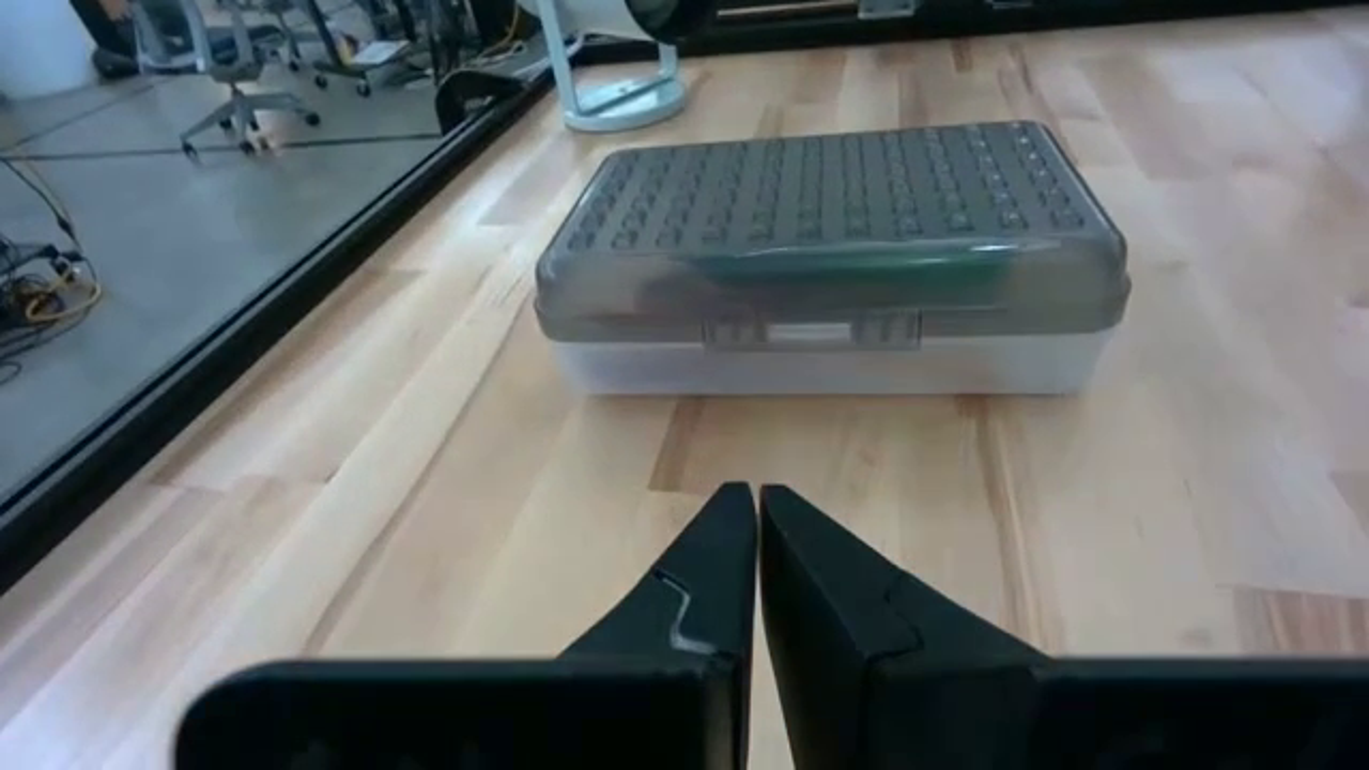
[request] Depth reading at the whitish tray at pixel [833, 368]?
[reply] About 242 mm from the camera.
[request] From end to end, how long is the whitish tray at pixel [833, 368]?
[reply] Looks like 189 mm.
